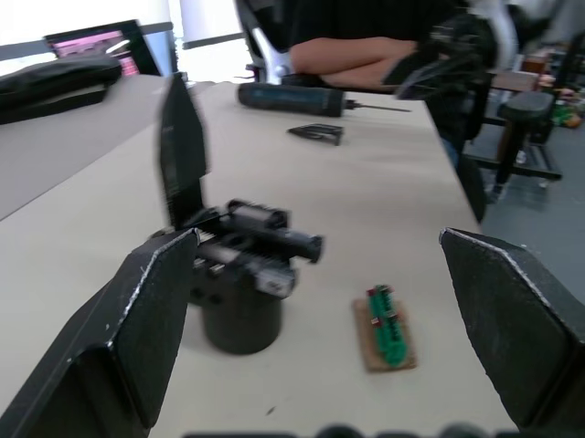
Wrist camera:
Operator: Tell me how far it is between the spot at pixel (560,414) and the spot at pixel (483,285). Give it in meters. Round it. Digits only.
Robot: 0.03
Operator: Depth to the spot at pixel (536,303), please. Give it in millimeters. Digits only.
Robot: 65
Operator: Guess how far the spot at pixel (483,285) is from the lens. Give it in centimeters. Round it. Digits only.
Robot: 8
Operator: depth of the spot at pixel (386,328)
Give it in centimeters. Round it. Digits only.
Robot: 20
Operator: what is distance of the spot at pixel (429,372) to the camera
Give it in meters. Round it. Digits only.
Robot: 0.19
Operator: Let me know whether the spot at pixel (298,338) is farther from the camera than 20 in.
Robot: no
